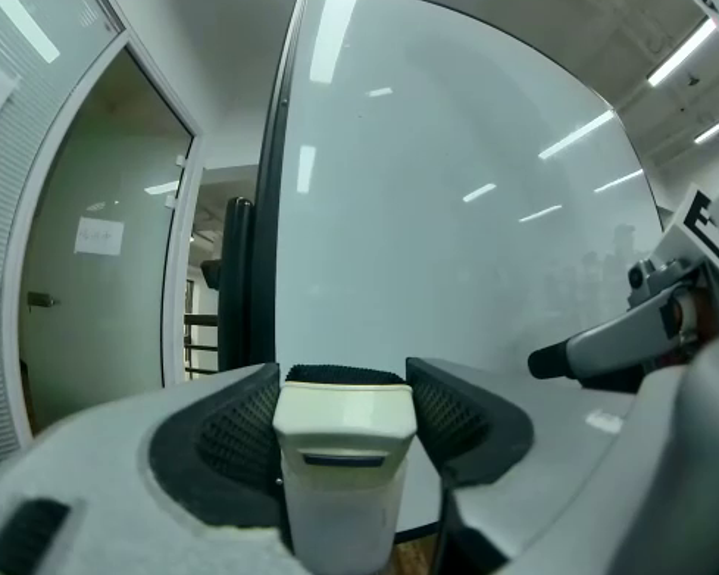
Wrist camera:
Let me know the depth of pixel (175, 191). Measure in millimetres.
Its depth is about 1118 millimetres.

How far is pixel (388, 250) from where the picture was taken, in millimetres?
That's 175 millimetres.

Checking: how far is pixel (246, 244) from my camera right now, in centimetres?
Estimated at 14.4 centimetres.

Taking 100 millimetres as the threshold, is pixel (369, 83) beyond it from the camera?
Yes.

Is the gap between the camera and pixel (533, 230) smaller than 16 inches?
Yes.

